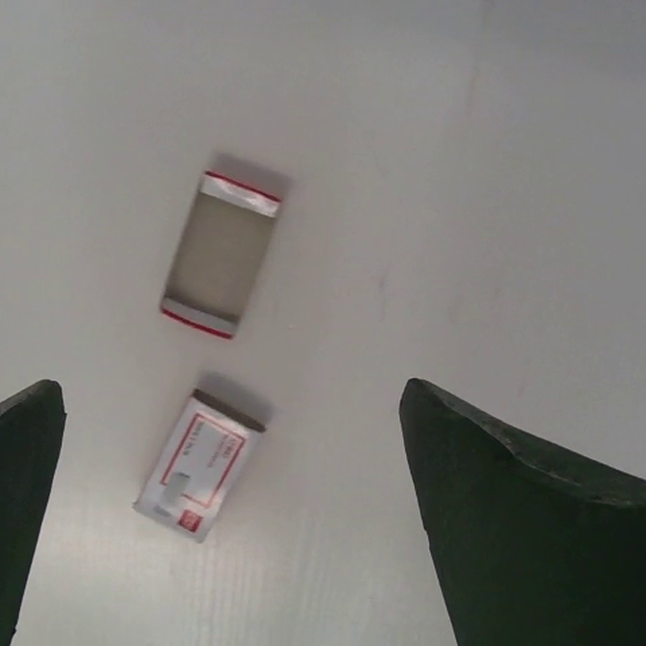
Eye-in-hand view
Distance of the box at (214,438) from the lens in mm?
275
Determine the left-right offset of the box at (214,438) from the fingertips. Measure in mm. Positive means right.
-9
